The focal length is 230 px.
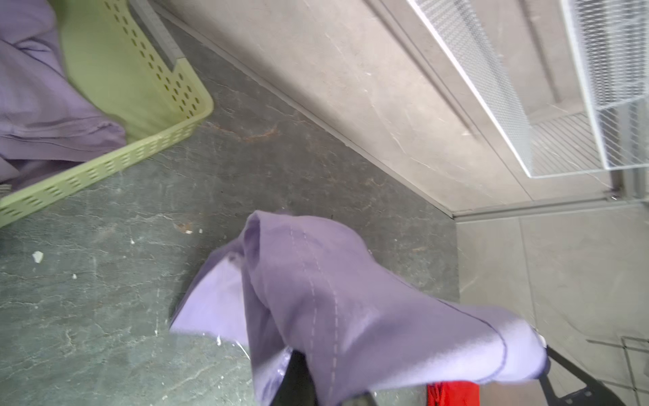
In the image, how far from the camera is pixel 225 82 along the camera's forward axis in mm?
376

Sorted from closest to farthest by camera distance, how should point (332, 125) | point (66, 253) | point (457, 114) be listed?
point (66, 253) < point (457, 114) < point (332, 125)

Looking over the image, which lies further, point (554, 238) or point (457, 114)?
point (554, 238)

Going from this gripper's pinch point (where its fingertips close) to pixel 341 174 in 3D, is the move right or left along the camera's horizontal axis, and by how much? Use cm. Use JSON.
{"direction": "right", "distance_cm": 4.1}

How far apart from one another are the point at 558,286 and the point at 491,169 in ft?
1.256

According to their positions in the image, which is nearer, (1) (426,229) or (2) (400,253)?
(2) (400,253)

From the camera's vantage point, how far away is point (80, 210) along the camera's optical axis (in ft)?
0.805

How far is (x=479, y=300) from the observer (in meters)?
0.772

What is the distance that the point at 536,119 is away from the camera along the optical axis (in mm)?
415

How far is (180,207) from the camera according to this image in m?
0.304

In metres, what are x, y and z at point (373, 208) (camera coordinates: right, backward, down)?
(0.121, -0.559, 0.034)

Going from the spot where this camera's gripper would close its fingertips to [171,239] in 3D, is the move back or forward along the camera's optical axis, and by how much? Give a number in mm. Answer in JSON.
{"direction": "forward", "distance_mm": 198}

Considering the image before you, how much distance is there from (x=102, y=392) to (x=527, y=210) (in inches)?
40.17

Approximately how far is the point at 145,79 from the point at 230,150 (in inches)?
5.15

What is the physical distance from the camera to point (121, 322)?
25.1cm

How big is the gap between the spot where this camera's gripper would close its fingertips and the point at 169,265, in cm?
27.5

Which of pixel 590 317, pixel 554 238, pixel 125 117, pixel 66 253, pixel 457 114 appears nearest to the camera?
pixel 66 253

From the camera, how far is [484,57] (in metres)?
0.318

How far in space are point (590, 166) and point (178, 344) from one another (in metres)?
0.621

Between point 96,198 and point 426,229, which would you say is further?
point 426,229

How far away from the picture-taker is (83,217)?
24.6 cm

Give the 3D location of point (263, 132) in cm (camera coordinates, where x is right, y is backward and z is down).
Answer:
(-10.8, -40.5, -10.1)

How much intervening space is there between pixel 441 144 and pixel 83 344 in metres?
0.657

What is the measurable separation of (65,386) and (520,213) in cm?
104.3

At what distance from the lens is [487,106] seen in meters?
0.275

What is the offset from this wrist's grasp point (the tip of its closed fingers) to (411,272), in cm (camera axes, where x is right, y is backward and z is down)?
(23.8, -52.1, 14.8)

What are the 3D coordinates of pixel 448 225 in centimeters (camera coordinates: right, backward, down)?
(44.3, -80.9, 10.6)
